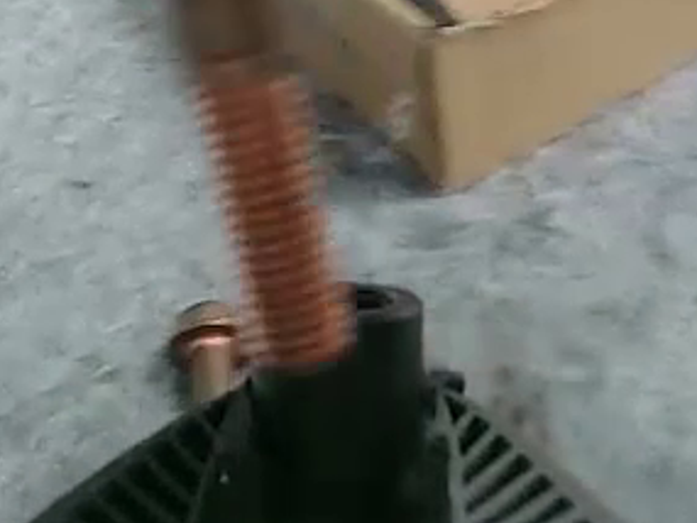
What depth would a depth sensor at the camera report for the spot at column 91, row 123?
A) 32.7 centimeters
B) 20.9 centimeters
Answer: A
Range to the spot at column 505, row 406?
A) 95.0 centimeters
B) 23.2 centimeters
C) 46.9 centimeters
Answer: B
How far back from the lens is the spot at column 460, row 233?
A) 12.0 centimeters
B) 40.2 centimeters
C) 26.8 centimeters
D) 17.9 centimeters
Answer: C
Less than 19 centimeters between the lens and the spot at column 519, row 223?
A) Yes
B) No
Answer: B
